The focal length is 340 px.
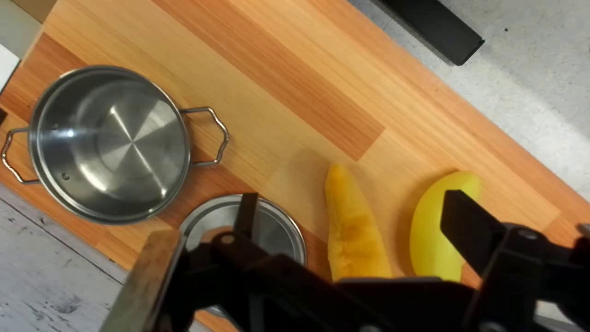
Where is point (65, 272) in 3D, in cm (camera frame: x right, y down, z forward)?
(-15.1, 7.0, 22.3)

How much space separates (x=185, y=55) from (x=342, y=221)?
5.92 inches

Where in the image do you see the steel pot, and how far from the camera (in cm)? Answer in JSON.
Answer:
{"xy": [111, 147], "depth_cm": 23.4}

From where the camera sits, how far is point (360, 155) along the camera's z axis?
0.763 feet

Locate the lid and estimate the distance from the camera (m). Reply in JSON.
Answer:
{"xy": [276, 230], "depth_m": 0.243}

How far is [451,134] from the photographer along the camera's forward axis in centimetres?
22.8

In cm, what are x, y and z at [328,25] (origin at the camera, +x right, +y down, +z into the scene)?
(2.1, -9.1, 21.7)

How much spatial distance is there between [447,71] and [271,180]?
2.376ft

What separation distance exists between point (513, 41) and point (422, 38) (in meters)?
0.215

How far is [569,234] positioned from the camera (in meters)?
0.238

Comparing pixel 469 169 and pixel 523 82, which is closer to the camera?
pixel 469 169

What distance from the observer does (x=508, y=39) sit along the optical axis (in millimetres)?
777

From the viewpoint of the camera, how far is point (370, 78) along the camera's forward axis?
0.729 feet

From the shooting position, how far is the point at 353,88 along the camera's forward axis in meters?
0.224

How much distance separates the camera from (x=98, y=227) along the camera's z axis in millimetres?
250

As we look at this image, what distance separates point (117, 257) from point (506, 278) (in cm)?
25.6

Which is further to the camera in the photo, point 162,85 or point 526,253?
point 162,85

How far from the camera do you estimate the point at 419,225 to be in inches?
8.72
